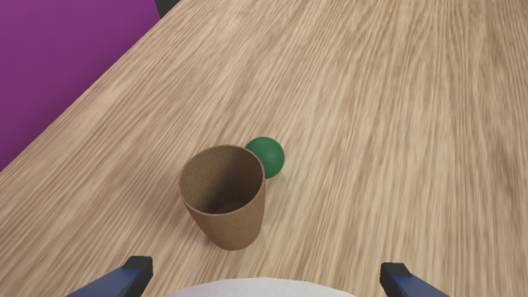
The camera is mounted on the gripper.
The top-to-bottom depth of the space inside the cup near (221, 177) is 3.0in.
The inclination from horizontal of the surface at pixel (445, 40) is 0°.
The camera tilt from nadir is 41°.
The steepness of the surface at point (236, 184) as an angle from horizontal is 82°.
